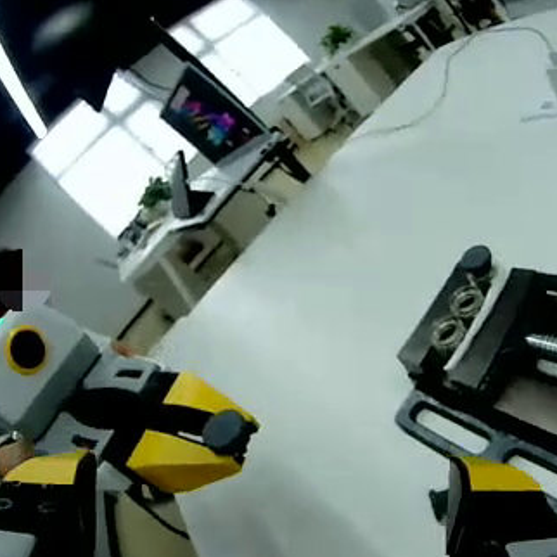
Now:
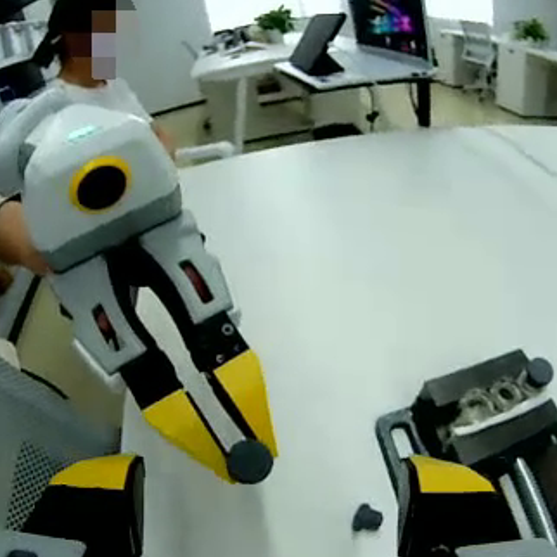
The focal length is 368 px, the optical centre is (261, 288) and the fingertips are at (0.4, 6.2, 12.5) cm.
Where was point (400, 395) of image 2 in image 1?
[403, 384]
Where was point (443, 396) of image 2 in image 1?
[419, 354]
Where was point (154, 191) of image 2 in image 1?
[69, 339]
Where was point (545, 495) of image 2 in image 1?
out of view
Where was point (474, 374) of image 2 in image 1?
[433, 315]
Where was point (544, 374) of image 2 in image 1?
[478, 257]
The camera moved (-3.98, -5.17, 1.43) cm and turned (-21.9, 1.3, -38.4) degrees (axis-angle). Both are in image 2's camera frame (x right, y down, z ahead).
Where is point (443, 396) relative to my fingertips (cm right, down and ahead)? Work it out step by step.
Match in image 1: (419, 354)
Lens distortion: noticeable, but triangulation still works here
Without the rotation = (419, 354) rotated by (21.9, -1.3, 38.4) degrees = (376, 300)
Shift in y = 300 − 396 = -96 px
Pixels from centre = 300 − 288 = 12 px
Depth = (focal length × move down − pixels from centre × move ahead) / shift = (368 × (-5.17) − 12 × 1.43) / (-96) = (-1902.56 − 17.16) / (-96) = -1919.72 / (-96) = 20.0 cm
Right of the camera ≈ 11.2 cm
Down from the camera ≈ 6.7 cm
From the fingertips = (right, down, depth) − fingertips = (11.2, 6.7, 20.0) − (0.4, 6.2, 12.5) = (10.8, 0.5, 7.5) cm
Between the fingers? no
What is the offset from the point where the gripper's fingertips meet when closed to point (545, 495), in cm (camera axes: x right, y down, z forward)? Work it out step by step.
Match in image 1: out of view, so can't triangulate
Depth by eye ≈ 14.0 cm
Right of the camera ≈ 16.6 cm
Down from the camera ≈ 12.1 cm
From the fingertips = (right, down, depth) − fingertips = (16.6, 12.1, 14.0) − (0.4, 6.2, 12.5) = (16.2, 5.9, 1.5) cm
Between the fingers? no
